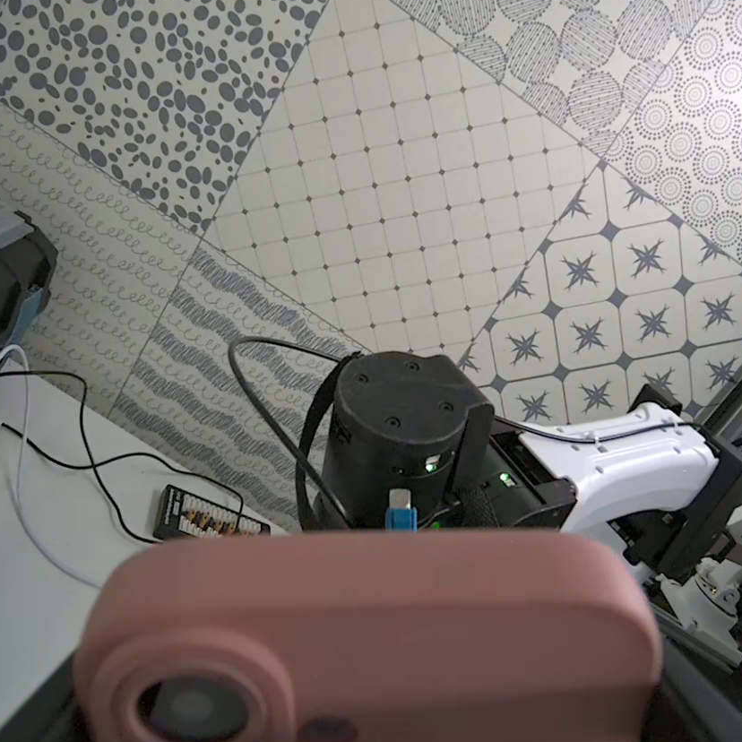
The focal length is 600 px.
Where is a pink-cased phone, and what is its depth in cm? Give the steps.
Position in the image: (342, 694)
Edges: (77, 695), (650, 695)
Size in the image = 650 - 77 = 573 px
Actual size ~ 6.9 cm
Depth = focal length * actual size / size in the image = 600 * 6.9 / 573 = 7.2 cm
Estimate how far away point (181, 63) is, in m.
0.720
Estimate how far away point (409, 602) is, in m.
0.069
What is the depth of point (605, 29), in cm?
68.1
